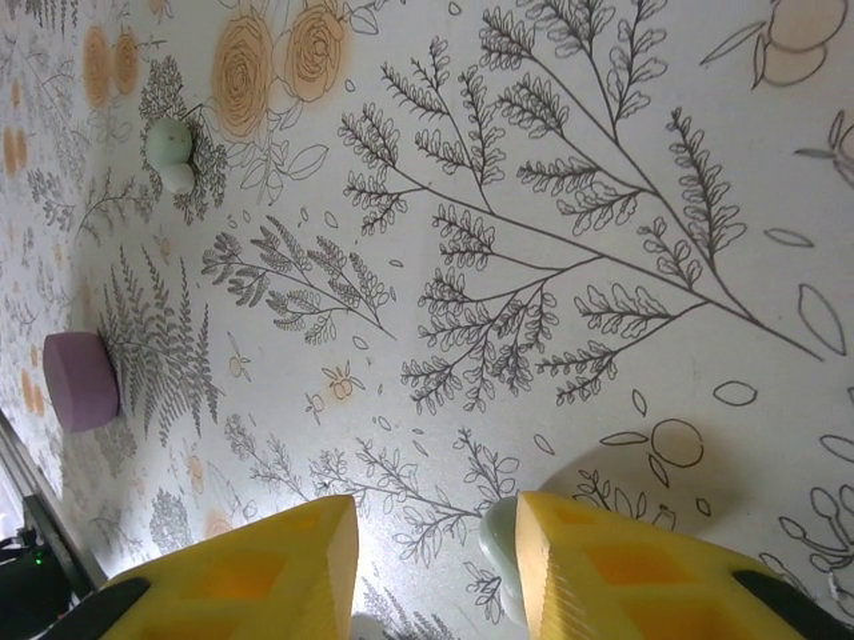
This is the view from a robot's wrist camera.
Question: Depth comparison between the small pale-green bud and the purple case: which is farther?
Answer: the purple case

